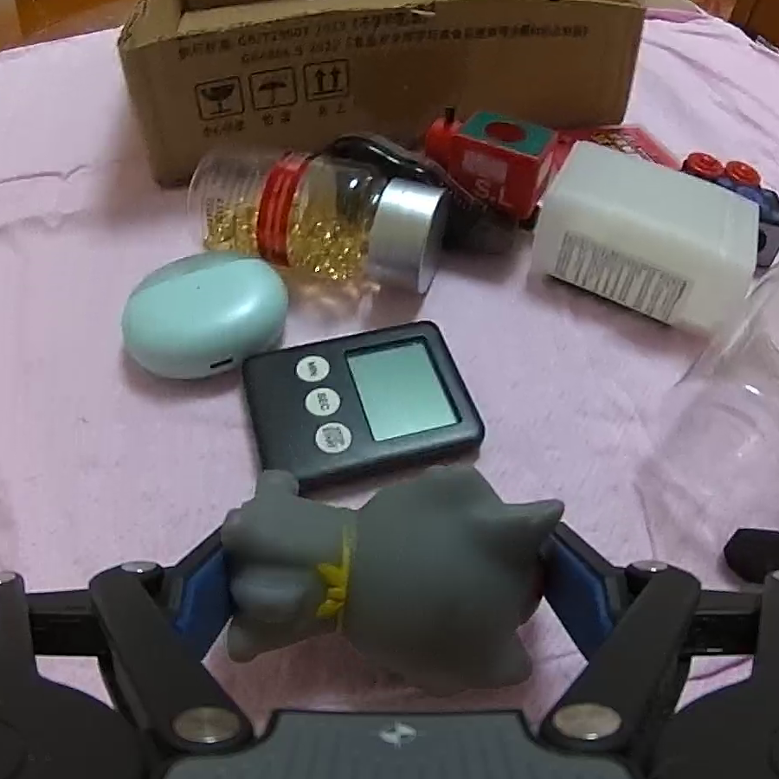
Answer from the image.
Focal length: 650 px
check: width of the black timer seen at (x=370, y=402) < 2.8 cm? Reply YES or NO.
NO.

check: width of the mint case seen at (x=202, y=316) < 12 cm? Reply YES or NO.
YES.

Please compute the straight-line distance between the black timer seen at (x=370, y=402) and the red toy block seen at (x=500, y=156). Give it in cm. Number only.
10.8

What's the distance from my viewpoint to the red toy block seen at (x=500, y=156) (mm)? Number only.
232

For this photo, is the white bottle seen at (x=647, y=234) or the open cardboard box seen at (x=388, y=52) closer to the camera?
white bottle

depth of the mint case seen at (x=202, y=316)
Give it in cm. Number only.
20.6

